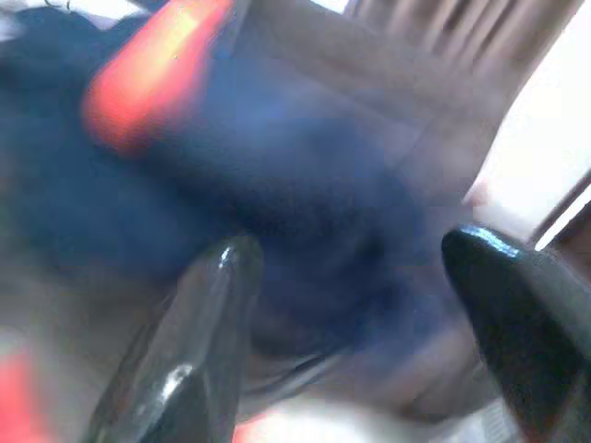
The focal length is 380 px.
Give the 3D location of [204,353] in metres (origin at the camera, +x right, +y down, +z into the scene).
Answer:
(-0.015, 0.022, 0.060)

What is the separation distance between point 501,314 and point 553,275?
0.012 m

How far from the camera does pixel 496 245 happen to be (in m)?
0.075

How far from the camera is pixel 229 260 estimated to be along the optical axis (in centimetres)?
7.4

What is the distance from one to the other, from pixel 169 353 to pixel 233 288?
21 millimetres

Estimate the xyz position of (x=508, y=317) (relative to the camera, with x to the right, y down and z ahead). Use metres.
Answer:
(0.040, 0.019, 0.071)

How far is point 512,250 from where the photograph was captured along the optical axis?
3.20 inches

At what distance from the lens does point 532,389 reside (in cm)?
6.6

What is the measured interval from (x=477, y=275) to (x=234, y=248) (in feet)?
0.170

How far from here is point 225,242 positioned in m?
0.079

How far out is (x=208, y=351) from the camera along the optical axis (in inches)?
2.40

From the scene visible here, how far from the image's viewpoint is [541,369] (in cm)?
6.6

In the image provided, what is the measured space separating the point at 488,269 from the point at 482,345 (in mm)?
17

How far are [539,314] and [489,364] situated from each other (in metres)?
0.020

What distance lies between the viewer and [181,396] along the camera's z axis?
2.14 inches

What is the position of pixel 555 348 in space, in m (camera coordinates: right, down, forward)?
(0.043, 0.022, 0.062)

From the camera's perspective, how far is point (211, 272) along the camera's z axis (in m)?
0.070

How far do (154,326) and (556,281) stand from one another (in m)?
0.072
